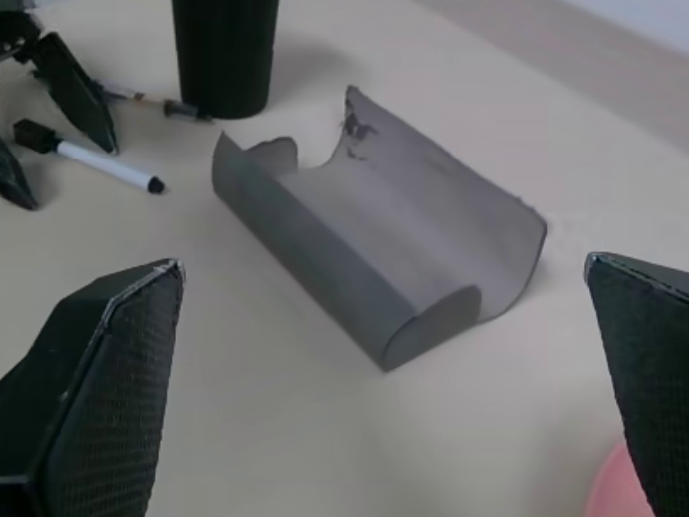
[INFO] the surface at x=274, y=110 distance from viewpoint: 465mm
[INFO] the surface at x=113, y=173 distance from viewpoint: 372mm
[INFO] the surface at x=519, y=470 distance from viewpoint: 253mm
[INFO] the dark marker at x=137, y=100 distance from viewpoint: 443mm
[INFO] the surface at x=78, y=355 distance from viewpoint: 67mm
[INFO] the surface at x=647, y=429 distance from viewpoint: 84mm
